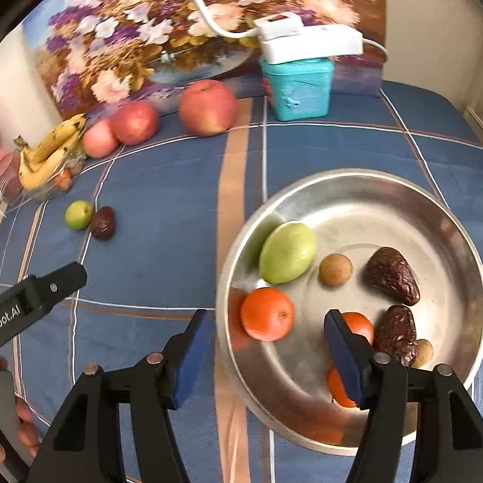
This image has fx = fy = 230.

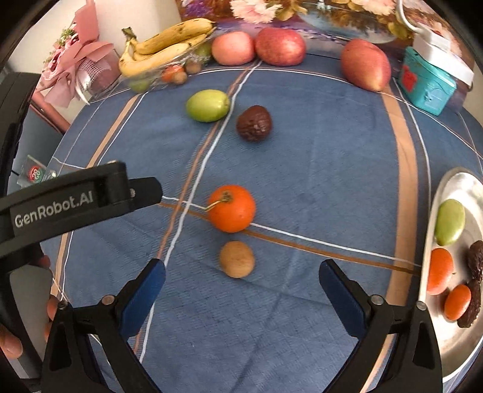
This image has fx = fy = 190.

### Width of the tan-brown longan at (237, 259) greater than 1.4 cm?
yes

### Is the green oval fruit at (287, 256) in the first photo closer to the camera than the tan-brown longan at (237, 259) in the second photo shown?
no

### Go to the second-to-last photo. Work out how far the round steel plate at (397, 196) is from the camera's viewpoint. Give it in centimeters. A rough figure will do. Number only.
18

